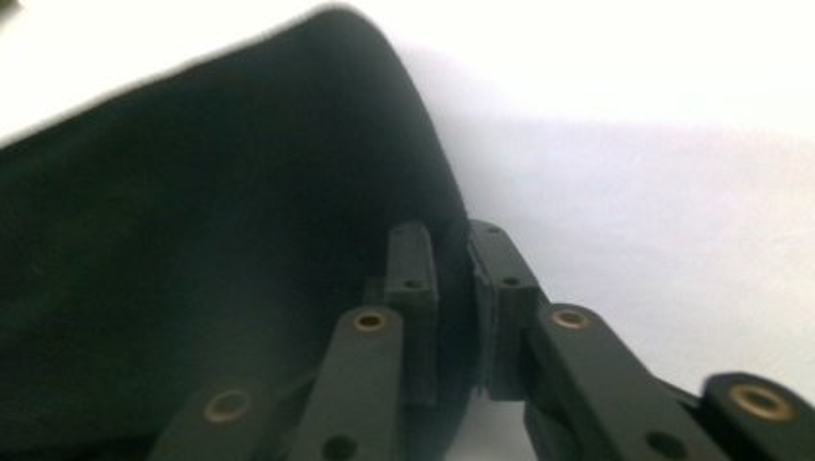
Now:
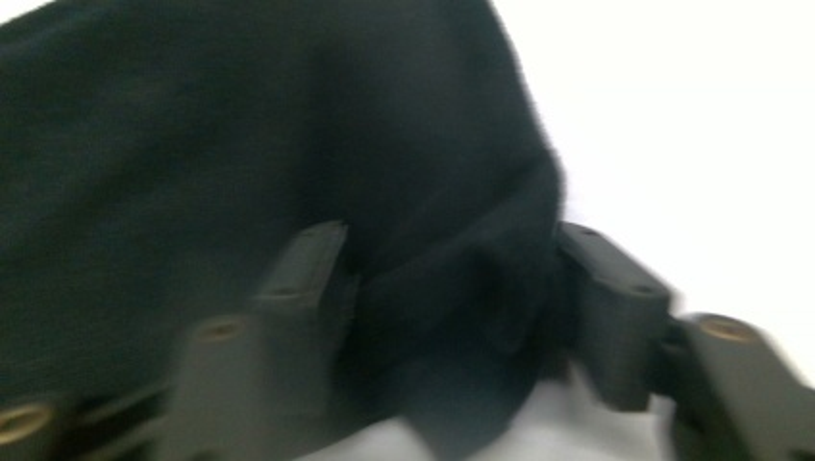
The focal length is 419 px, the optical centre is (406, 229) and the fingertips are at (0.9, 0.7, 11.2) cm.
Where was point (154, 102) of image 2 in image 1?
[147, 195]
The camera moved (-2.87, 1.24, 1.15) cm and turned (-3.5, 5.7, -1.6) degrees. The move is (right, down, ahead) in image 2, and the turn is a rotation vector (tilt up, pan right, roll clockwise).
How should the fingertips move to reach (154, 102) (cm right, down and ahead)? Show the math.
In image 1: (147, 195)
Lens distortion: small
Without the rotation = (147, 195) rotated by (3.5, -5.7, 1.6) degrees = (85, 157)
Parallax in x = 85 − 154 = -69 px
Pixels from centre = 85 − 406 = -321 px
Depth = (focal length × move right − pixels from centre × move ahead) ÷ parallax = (419 × (-2.87) − (-321) × 1.15) ÷ (-69) = (-1202.53 − (-369.15)) ÷ (-69) = -833.38 ÷ (-69) = 12.1 cm
Right of the camera = (x − centre x) × depth ÷ focal length = (154 − 406) × 12.1 ÷ 419 = -7.3 cm
Down from the camera = (y − centre y) × depth ÷ focal length = (102 − 229) × 12.1 ÷ 419 = -3.7 cm
Offset = (right, down, depth) − fingertips = (-7.3, -3.7, 12.1) − (0.9, 0.7, 11.2) = (-8.2, -4.4, 0.9) cm
Would closing now pinch that exact spot? no
